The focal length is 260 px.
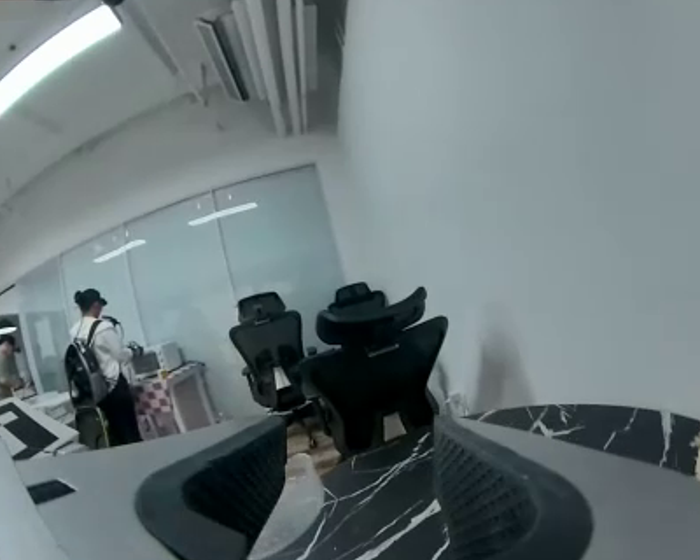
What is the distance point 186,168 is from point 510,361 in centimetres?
327.0

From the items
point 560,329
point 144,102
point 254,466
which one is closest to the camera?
point 254,466

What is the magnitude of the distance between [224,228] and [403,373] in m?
2.41

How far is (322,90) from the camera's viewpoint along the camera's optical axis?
8.420 feet

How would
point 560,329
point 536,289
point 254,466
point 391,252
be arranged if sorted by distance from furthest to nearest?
point 391,252, point 536,289, point 560,329, point 254,466

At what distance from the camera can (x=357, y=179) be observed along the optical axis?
7.520 feet

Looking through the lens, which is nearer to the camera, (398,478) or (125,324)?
(398,478)

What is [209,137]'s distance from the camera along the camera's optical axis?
8.415 feet

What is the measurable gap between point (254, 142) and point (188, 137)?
2.605 feet

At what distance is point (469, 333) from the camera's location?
39.70 inches

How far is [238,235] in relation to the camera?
2.60 m

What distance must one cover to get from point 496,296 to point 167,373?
8.770 feet

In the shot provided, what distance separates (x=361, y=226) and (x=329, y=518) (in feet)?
8.12

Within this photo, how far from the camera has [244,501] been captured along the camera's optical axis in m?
0.06

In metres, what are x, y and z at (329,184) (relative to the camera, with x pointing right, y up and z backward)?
(-0.215, 1.011, -2.712)

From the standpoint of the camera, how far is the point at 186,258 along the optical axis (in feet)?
8.28

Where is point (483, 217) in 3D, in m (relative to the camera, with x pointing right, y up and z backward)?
(0.411, 0.194, -0.752)

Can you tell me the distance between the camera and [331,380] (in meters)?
0.84

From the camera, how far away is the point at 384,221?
1.82 metres

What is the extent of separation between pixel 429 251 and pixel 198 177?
260.1 cm

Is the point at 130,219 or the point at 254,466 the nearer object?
the point at 254,466

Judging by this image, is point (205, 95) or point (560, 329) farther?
point (205, 95)

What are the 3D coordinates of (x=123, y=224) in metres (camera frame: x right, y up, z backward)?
(-2.558, 0.641, -2.443)
